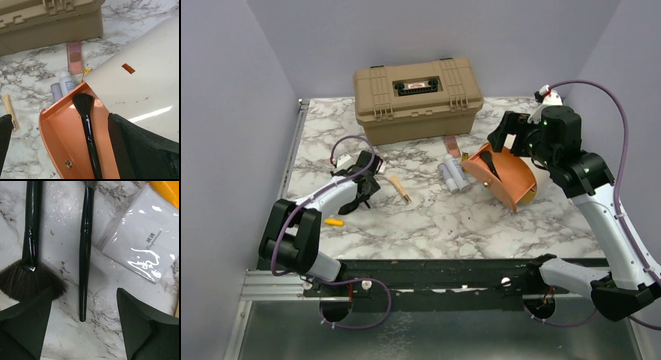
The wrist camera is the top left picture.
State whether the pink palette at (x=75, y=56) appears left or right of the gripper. right
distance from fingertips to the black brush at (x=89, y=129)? 137 mm
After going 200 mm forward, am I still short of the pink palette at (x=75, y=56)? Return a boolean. true
